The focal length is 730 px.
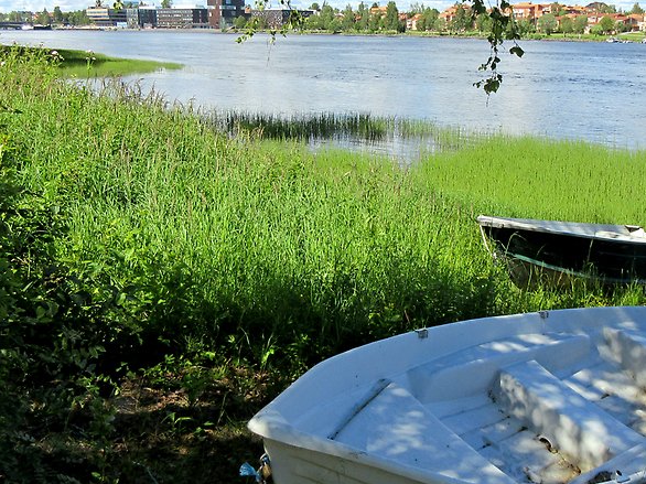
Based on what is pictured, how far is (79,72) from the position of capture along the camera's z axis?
23.7 m

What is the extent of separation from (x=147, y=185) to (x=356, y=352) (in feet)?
13.6

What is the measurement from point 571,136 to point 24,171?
1539 centimetres

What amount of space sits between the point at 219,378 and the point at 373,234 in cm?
235

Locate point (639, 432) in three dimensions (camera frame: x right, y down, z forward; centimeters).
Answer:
(189, 114, 424)

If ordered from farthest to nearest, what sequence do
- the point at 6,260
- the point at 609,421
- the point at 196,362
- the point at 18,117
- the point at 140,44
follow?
the point at 140,44
the point at 18,117
the point at 196,362
the point at 609,421
the point at 6,260

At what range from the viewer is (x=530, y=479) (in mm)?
3755

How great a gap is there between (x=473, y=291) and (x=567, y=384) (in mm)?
1771

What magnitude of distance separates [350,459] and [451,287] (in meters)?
3.15

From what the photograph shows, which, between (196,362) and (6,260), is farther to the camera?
(196,362)

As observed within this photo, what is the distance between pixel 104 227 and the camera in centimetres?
574

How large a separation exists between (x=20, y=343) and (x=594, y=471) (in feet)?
8.68

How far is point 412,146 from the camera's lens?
17.2 m

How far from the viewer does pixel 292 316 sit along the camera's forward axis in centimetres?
541

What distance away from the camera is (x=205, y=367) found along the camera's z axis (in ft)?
16.5

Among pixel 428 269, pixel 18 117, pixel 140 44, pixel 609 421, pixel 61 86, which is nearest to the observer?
pixel 609 421

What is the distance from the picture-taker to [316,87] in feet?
109

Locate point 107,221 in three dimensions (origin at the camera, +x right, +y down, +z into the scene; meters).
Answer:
(-1.75, -0.18, 6.18)

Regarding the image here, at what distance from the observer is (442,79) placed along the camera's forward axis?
122 ft

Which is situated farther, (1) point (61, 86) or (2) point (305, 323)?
(1) point (61, 86)

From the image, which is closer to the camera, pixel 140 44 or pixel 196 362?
pixel 196 362

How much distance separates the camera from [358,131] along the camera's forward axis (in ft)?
63.0

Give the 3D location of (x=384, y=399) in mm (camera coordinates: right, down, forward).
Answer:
(325, 821, 3848)
